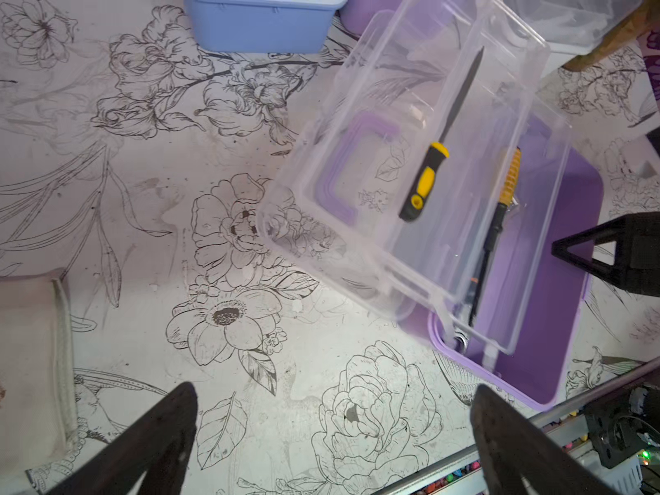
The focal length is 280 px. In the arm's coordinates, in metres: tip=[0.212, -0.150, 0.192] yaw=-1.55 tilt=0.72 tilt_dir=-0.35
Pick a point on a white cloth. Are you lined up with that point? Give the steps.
White cloth: pixel (8, 356)
Spot straight below the gripper: (281, 336)
Gap right in the image ≈ -0.199 m
Gap up in the image ≈ -0.005 m
Image right, in the arm's axes = (cos(yaw), sin(yaw)) = (cos(-1.55), sin(-1.55)) = (0.021, -1.000)
Image up, in the arm's axes = (-sin(yaw), cos(yaw)) = (1.000, 0.021)
Move = gap right * image right + gap up * image up = -0.199 * (0.021, -1.000) + (-0.005) * (1.000, 0.021) = (-0.009, 0.199) m
Target = tip + move = (0.212, -0.150) + (-0.009, 0.199) = (0.203, 0.049) m
Distance to move = sqrt((-0.009)^2 + 0.199^2) = 0.199 m
Lined up (within 0.02 m)? 0.199 >= 0.02, so no
